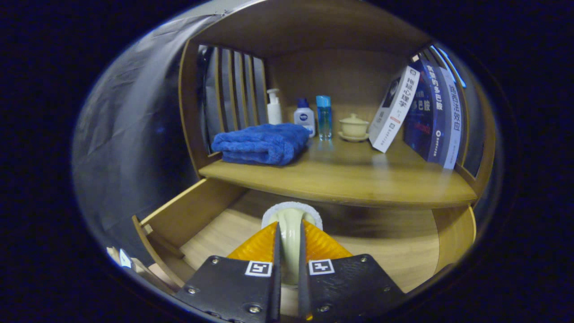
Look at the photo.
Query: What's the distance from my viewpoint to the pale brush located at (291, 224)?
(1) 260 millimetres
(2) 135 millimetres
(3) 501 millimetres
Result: 2
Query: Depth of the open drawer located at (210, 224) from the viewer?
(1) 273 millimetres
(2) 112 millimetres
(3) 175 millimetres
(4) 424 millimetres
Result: 1
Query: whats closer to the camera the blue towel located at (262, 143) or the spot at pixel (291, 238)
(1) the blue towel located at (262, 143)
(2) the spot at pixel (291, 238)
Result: 2
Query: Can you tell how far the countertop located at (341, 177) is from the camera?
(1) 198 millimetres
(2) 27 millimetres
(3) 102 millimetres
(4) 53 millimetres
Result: 1
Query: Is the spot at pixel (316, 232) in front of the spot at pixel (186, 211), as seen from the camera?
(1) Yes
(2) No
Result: 1
